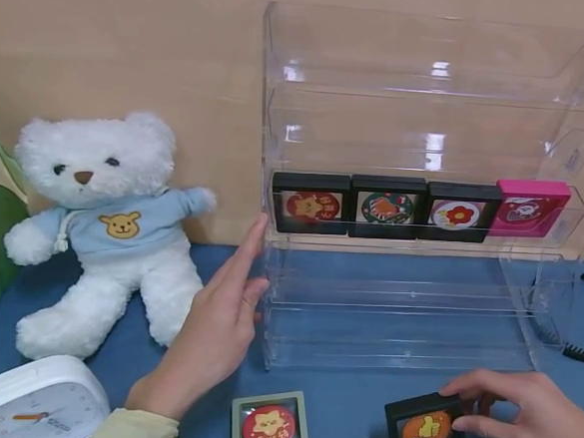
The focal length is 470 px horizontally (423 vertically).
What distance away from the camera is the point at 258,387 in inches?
19.75

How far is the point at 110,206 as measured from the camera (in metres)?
0.553

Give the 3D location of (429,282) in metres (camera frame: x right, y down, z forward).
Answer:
(0.181, 0.093, 0.604)

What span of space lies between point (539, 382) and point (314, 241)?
1.130ft

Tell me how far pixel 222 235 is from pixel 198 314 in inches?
9.88

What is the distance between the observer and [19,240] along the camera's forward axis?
1.807 ft

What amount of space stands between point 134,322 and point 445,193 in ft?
1.240

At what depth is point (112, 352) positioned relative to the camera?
540mm

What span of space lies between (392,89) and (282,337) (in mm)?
325

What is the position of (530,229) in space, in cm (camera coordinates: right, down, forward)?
(24.9, 1.0, 46.4)

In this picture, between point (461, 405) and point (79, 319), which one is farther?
point (79, 319)

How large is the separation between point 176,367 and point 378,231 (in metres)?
0.228

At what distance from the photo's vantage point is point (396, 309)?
572mm

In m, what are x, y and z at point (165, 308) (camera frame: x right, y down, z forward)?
(-0.131, 0.105, 0.522)

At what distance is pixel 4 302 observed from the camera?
0.607 meters

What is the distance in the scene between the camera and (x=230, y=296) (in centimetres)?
41.0

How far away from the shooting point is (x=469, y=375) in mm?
384

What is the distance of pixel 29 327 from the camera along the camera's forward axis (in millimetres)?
505

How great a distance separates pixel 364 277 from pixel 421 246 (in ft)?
0.337
